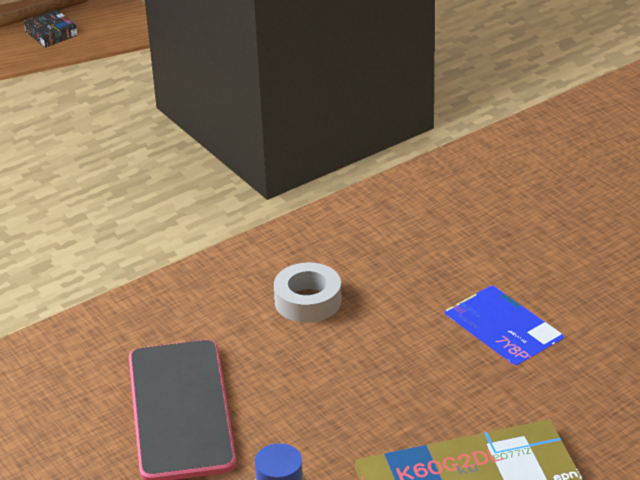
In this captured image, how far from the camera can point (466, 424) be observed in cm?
125.0

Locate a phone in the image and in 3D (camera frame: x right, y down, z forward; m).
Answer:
(181, 411), at (-0.104, 0.129, 1.260)

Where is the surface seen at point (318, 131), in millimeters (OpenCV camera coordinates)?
(-3, -186, 2863)

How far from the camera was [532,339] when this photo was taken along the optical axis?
1.32 metres

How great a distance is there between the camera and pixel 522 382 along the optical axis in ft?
4.22

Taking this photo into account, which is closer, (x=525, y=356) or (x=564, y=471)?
(x=564, y=471)

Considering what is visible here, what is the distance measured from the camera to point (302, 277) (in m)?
1.38

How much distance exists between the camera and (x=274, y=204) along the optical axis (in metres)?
2.87

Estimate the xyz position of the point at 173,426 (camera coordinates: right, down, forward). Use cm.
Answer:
(-10.9, 13.9, 124.7)

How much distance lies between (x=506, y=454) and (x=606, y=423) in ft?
0.29

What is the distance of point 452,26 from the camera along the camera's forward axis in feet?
10.93

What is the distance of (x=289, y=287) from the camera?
1372 mm

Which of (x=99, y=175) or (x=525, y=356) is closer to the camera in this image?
(x=525, y=356)

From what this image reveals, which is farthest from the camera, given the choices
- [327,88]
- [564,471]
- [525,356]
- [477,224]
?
[327,88]

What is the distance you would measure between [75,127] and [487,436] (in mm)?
1973

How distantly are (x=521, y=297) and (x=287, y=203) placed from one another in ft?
4.98

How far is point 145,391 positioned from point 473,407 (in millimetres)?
250

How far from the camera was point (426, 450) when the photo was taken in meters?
1.22

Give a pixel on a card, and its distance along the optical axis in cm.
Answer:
(504,325), 133.9 cm
